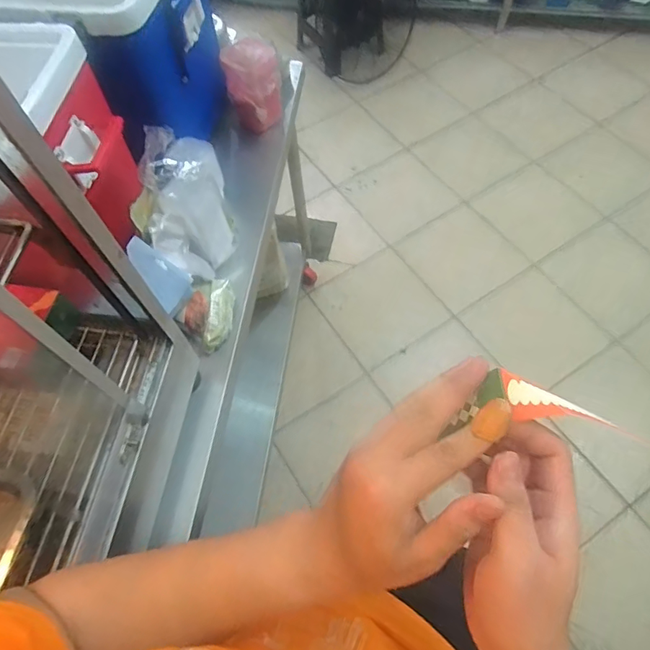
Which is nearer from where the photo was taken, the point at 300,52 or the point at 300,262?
the point at 300,262

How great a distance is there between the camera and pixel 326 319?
5.914 feet

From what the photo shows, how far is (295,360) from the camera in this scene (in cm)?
168.8

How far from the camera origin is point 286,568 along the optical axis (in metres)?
0.335

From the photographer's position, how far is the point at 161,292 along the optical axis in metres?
0.769

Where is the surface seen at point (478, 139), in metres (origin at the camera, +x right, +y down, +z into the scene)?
(0.759, -0.916, 2.324)

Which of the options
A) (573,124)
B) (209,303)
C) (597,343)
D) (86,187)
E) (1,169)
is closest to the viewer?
(1,169)

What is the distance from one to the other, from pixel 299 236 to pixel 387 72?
1.180 meters

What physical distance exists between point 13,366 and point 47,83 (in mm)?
377

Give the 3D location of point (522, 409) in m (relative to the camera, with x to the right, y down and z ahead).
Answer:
(0.123, 0.053, 0.294)

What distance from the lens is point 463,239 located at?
1.819 m

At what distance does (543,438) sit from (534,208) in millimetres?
1888

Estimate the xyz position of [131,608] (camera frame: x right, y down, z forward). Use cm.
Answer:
(-14.3, 20.9, 34.7)

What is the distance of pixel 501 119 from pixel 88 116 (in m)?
2.114

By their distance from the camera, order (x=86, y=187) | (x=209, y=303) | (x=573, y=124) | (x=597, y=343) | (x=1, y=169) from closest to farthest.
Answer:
(x=1, y=169)
(x=86, y=187)
(x=209, y=303)
(x=597, y=343)
(x=573, y=124)

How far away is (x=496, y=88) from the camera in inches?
89.71

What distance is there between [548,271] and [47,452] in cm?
179.2

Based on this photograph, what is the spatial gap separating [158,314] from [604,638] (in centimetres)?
149.0

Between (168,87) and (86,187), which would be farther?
(168,87)

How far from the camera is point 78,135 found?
663 mm

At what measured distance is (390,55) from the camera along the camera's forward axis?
230.9 centimetres

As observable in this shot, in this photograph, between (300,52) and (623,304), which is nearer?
(623,304)

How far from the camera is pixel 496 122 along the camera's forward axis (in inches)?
90.22
